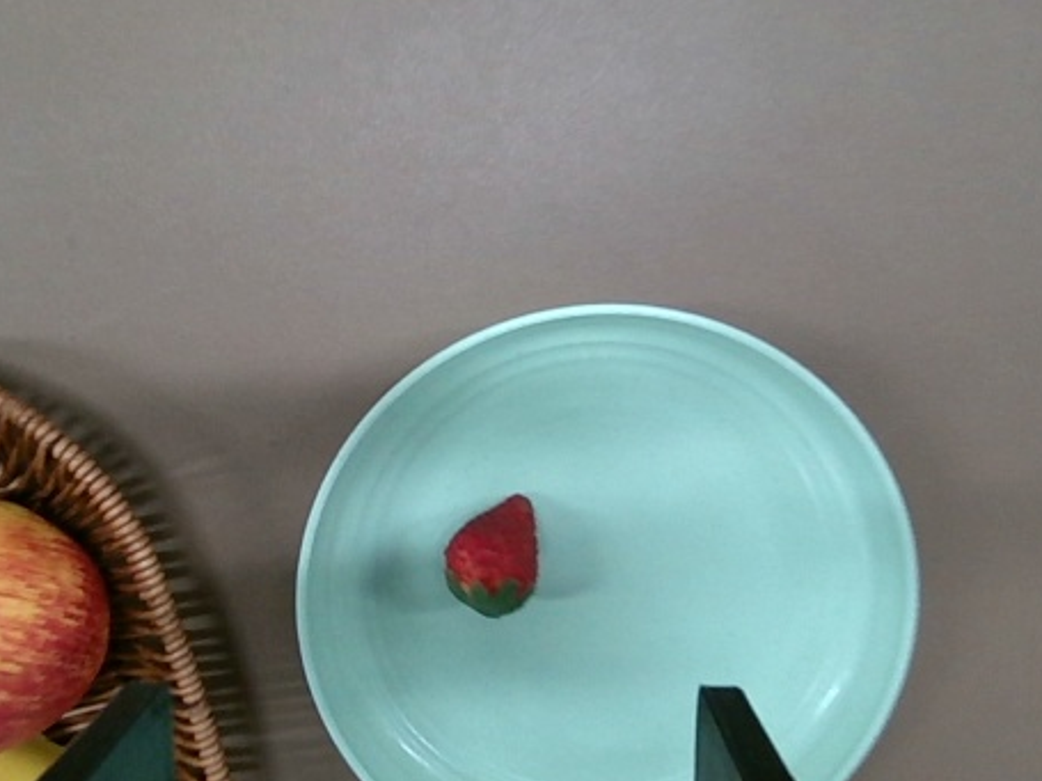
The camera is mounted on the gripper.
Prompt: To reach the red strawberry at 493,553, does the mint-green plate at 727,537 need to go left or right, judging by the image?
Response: left

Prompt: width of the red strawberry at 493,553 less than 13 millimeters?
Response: No.

